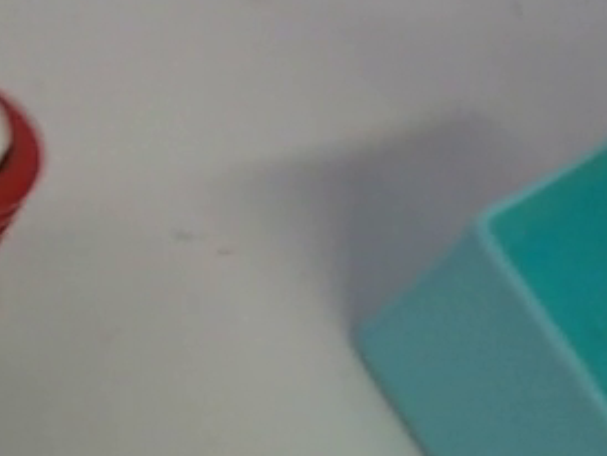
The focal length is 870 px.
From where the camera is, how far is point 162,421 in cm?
22.5

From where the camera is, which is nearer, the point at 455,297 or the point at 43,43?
the point at 455,297

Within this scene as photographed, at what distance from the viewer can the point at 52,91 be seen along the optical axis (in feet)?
0.85

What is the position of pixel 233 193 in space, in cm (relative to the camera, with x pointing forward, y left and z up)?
(27.9, 2.3, 1.1)

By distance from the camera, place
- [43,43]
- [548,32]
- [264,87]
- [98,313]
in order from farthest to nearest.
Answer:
1. [548,32]
2. [264,87]
3. [43,43]
4. [98,313]

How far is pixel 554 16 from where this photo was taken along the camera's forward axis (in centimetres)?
46.0

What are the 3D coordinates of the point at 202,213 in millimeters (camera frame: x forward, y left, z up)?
(268, 31, 4)

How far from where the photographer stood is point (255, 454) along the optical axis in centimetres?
23.6

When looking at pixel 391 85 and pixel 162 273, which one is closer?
pixel 162 273

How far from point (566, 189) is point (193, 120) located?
124 millimetres

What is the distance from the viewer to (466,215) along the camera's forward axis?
33.9 centimetres

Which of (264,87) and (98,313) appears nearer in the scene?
(98,313)

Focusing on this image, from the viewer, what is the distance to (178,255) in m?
0.26

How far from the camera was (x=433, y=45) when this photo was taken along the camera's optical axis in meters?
0.38

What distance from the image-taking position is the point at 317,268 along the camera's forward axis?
283 mm

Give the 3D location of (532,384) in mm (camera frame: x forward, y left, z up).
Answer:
(228, -60, -41)

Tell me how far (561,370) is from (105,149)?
143 mm

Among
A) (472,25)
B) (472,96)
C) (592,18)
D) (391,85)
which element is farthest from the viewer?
(592,18)

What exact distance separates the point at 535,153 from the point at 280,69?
13.1 centimetres

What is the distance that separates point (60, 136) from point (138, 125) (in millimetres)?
27

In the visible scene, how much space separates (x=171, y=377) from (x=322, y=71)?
147mm

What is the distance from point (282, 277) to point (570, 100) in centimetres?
21.9

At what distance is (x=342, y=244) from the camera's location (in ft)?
0.97
